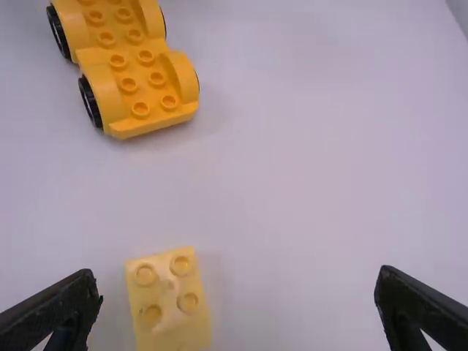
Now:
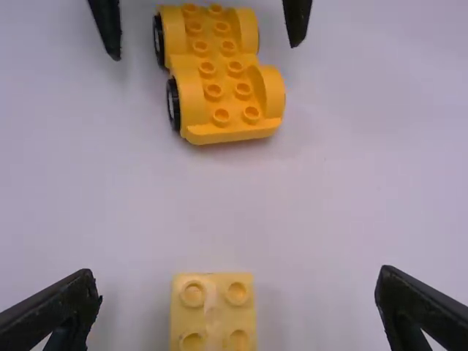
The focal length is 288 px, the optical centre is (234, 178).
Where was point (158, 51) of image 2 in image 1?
[60, 44]
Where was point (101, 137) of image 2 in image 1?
[18, 145]
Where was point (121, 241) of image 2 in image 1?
[66, 243]
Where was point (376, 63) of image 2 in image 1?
[279, 32]
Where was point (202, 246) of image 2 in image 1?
[145, 231]
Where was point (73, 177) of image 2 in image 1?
out of view
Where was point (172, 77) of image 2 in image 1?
[83, 76]
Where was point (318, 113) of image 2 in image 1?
[232, 89]
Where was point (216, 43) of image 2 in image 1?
[121, 32]
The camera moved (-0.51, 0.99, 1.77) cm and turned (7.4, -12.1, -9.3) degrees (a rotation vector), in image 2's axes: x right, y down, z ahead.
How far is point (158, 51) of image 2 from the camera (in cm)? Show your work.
Same point in image 1: (60, 44)
Lens distortion: small
Corrected for the turn = (60, 44) rotated by (-7.4, 12.1, 9.3) degrees = (158, 78)
Shift in y = 78 - 51 = 27 px
Pixels from centre = 78 - 178 = -100 px
Depth = (focal length * move down - pixels from centre * move ahead) / shift = (288 * 0.99 - (-100) * 1.77) / 27 = (285.12 - (-177)) / 27 = 462.12 / 27 = 17.1 cm
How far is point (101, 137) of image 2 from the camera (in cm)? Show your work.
Same point in image 1: (18, 145)
Lens distortion: small
Corrected for the turn = (18, 145) rotated by (-7.4, 12.1, 9.3) degrees = (107, 158)
Shift in y = 158 - 137 = 21 px
Pixels from centre = 158 - 178 = -20 px
Depth = (focal length * move down - pixels from centre * move ahead) / shift = (288 * 0.99 - (-20) * 1.77) / 21 = (285.12 - (-35.4)) / 21 = 320.52 / 21 = 15.3 cm
